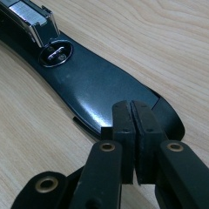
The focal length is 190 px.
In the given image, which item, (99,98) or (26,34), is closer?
(99,98)

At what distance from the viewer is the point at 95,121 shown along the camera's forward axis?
119 millimetres

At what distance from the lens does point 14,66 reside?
0.542ft

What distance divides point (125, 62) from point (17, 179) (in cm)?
11.5

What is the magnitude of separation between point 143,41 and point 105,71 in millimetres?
54

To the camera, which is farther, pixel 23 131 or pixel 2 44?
pixel 2 44

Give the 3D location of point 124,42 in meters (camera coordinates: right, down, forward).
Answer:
(0.018, -0.055, 0.166)

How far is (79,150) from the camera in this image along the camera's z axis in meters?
0.12

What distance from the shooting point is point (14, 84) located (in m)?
0.16

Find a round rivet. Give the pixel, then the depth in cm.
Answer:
[54,54], 14.3 cm

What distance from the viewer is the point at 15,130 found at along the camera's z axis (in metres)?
0.14

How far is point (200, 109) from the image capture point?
0.13m

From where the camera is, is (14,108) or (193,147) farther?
(14,108)

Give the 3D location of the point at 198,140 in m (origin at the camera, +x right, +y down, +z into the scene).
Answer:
(0.061, 0.023, 0.118)

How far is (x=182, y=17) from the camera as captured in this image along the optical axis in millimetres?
173

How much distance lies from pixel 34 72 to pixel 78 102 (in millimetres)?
58

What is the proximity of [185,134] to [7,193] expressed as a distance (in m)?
0.12

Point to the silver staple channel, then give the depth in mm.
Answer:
[26,15], 127 mm

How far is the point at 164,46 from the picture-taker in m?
0.16
